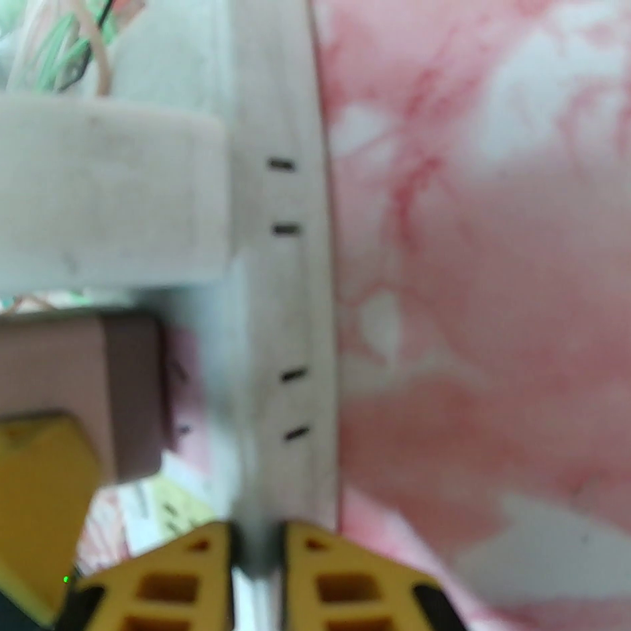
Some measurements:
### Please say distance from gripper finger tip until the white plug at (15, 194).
approximately 0.085m

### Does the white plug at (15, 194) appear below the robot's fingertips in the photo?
no

